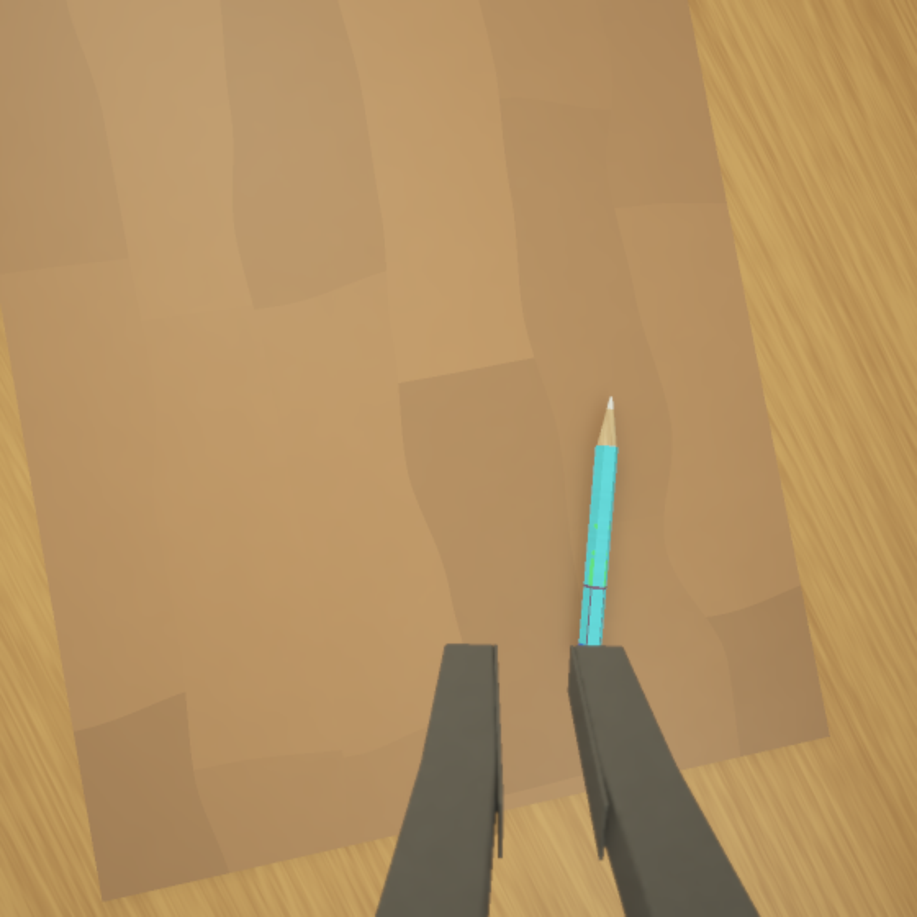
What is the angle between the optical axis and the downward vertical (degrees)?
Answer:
5
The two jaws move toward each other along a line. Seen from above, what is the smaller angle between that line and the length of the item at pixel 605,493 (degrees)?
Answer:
85
